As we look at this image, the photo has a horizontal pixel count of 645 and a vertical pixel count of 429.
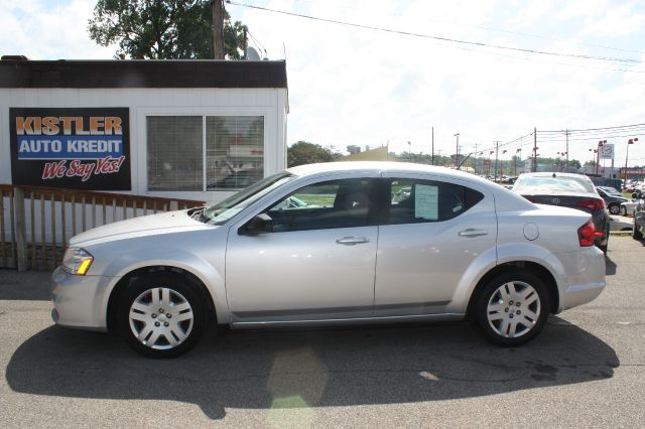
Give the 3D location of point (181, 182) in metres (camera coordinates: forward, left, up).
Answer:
(9.80, 2.50, 0.56)

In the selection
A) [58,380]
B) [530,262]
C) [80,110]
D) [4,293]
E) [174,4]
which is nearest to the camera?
[58,380]

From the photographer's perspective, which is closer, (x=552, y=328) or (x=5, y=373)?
(x=5, y=373)

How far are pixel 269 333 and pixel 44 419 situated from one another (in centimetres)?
220

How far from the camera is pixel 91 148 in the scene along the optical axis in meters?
9.57

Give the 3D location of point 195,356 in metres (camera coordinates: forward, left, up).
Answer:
(4.62, 1.07, -1.20)

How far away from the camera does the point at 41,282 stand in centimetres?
732

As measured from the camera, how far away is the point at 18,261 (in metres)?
7.97

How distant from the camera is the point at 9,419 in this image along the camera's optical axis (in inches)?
137

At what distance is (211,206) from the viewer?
5410 millimetres

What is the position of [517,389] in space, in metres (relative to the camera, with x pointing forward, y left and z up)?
(4.05, -1.44, -1.29)

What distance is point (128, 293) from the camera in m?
4.43

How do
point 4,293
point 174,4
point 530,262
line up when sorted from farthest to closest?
point 174,4 → point 4,293 → point 530,262

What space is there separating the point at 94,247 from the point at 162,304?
2.44 feet

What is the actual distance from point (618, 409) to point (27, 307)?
5748mm

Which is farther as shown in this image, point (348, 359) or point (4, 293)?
point (4, 293)

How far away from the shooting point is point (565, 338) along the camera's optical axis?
520 centimetres

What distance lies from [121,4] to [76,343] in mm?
31923

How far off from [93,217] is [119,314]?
4.26 metres

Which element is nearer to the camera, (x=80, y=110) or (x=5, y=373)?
(x=5, y=373)

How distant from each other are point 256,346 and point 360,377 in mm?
1113

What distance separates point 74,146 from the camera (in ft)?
31.3

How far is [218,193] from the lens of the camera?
9766 mm
